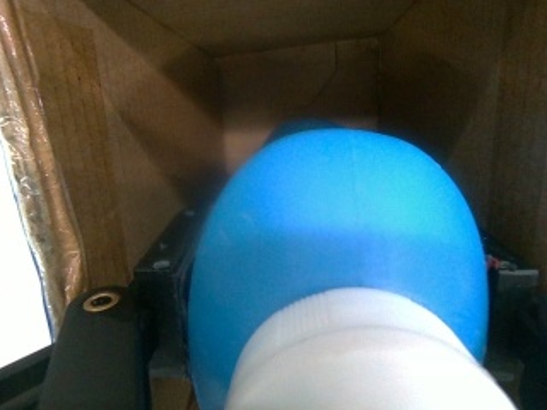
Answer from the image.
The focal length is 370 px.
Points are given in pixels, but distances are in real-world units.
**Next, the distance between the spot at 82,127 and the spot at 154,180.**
~2.2 centimeters

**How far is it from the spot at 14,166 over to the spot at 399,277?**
~7.2 centimeters

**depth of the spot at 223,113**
~21.5 centimeters

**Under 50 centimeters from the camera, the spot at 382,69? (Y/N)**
Y

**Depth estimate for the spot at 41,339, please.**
~28.4 centimeters

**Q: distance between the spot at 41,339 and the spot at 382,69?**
~30.6 centimeters

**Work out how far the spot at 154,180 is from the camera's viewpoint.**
~10.0 centimeters

